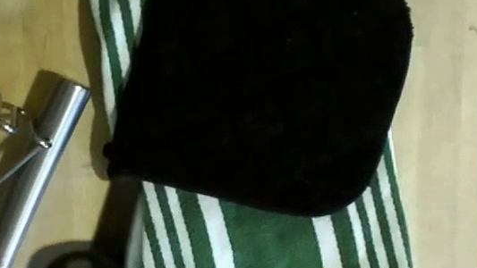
I want the one farther from the camera, the spot at pixel (401,163) or the spot at pixel (20,227).

In terms of distance to the camera, between the spot at pixel (401,163) and the spot at pixel (20,227) the larger belongs to the spot at pixel (401,163).

What's nearer the camera in this picture, the spot at pixel (392,135) or the spot at pixel (25,186)?

Of the spot at pixel (392,135) and the spot at pixel (25,186), the camera is closer to the spot at pixel (25,186).

Which lies at the greater depth: the spot at pixel (440,258) or the spot at pixel (53,224)?

For the spot at pixel (440,258) versus the spot at pixel (53,224), the deeper object is the spot at pixel (440,258).

Looking at this photo, what's the depth of the spot at pixel (343,248) (inches)?

The spot at pixel (343,248) is at a depth of 16.7 inches.

